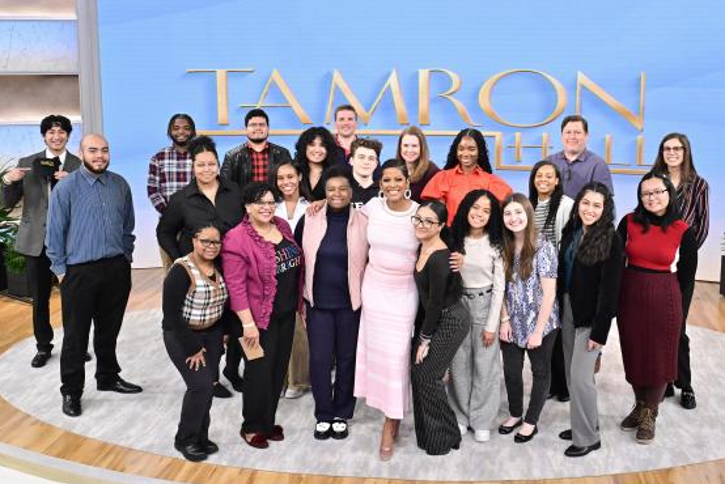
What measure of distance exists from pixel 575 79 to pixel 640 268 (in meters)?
4.14

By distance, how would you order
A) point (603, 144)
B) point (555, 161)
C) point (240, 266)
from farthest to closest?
1. point (603, 144)
2. point (555, 161)
3. point (240, 266)

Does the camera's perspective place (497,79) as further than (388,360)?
Yes

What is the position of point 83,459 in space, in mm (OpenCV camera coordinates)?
(-1325, 1033, 4072)

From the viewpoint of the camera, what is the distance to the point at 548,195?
4.48 m

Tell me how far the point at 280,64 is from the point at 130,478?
201 inches

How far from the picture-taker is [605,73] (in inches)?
308

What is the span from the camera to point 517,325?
422 cm

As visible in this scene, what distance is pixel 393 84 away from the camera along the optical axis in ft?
26.3

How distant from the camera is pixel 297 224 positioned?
4.29 meters

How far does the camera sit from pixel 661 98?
777 centimetres

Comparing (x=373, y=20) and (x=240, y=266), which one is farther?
(x=373, y=20)

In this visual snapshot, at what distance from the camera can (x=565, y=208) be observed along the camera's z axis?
446 centimetres

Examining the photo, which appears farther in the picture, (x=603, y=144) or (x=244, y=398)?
(x=603, y=144)

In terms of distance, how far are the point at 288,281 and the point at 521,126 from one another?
4483 millimetres

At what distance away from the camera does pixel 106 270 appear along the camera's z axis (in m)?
4.70

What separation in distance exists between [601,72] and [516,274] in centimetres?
432

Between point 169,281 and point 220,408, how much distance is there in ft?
4.07

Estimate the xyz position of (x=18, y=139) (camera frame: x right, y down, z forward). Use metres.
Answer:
(-3.32, -0.99, 8.27)

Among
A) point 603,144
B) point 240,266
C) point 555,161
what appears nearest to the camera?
point 240,266

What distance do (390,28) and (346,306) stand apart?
176 inches

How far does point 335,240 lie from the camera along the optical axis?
4108mm

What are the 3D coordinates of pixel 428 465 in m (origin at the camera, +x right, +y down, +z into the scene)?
(0.31, 1.04, 3.99)
